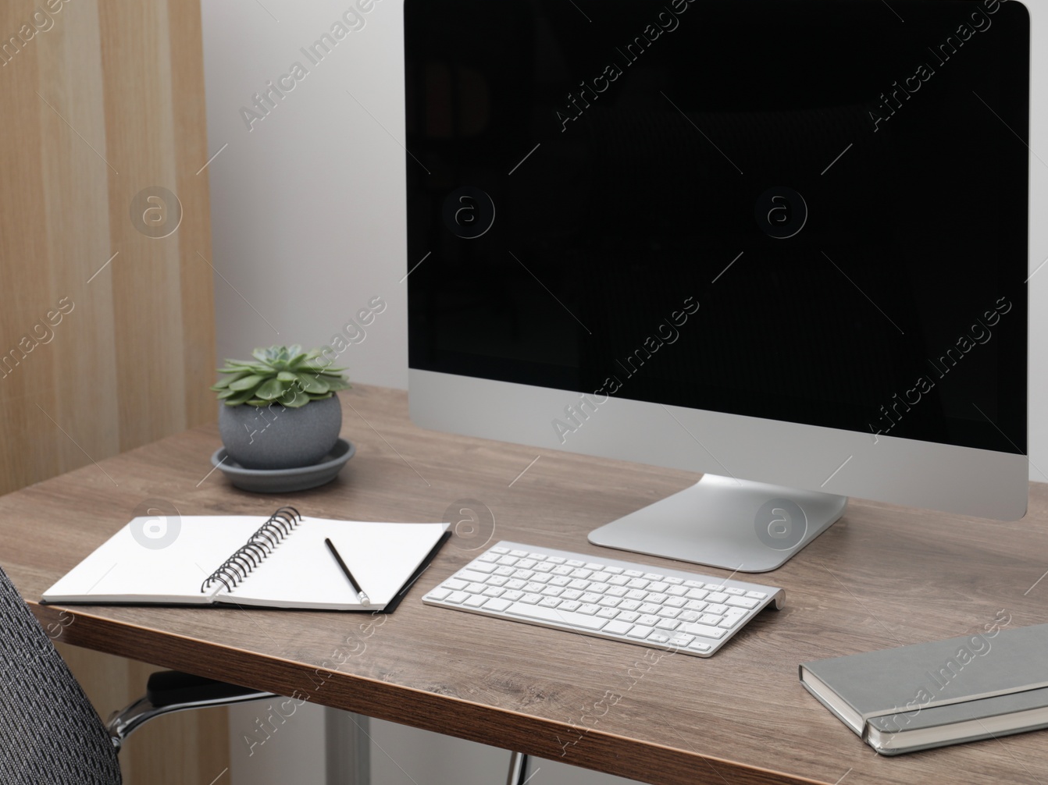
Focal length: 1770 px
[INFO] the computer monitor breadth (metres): 0.55
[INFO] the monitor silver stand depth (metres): 1.58
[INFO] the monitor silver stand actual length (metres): 0.22
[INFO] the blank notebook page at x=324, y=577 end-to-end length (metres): 0.19
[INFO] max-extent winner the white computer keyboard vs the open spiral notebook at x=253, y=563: open spiral notebook
